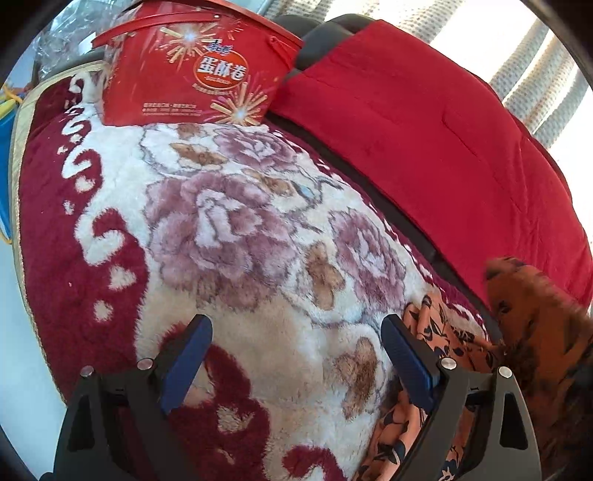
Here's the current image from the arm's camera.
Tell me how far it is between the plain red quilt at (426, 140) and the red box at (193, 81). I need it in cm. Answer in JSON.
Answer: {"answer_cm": 42.3}
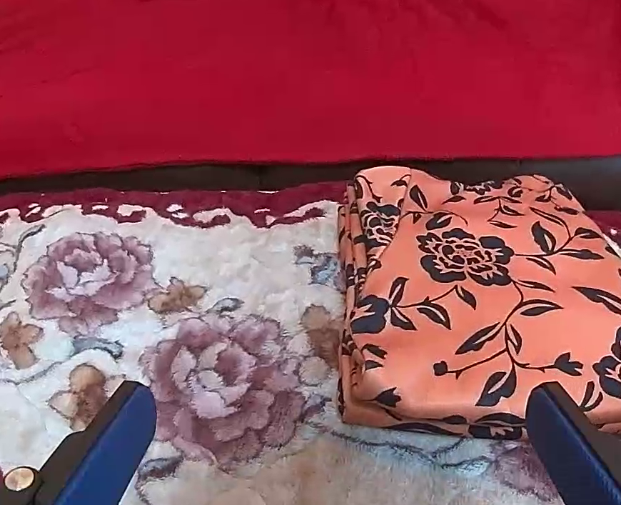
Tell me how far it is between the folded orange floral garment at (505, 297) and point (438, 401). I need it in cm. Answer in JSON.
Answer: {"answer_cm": 9.7}
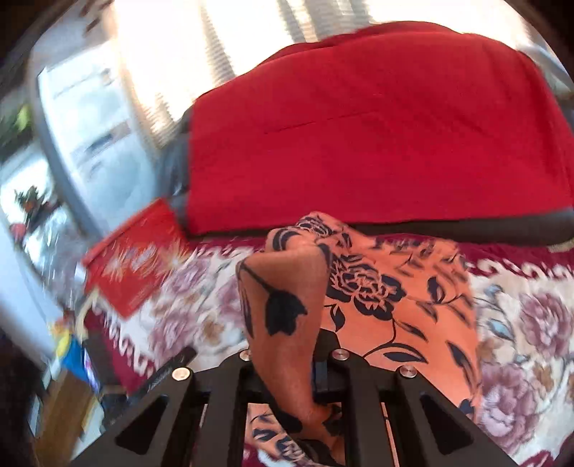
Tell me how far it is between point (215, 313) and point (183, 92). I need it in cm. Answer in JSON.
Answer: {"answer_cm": 99.1}
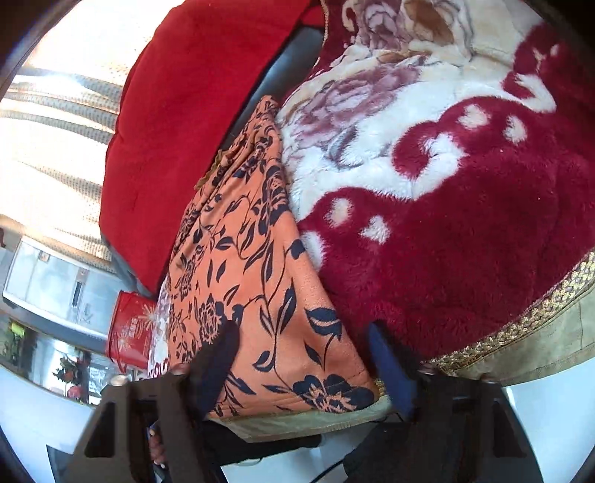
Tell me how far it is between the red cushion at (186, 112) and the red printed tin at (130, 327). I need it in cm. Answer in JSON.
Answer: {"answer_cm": 83.4}
